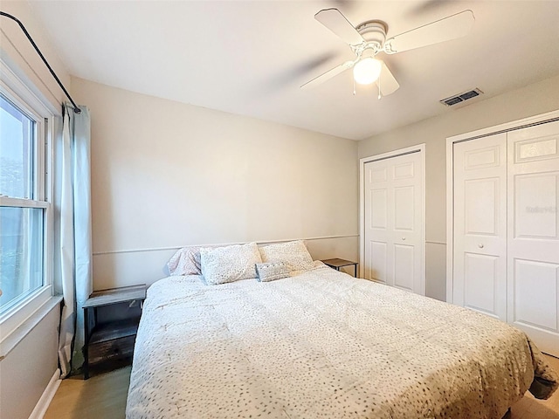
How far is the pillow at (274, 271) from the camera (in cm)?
242.8
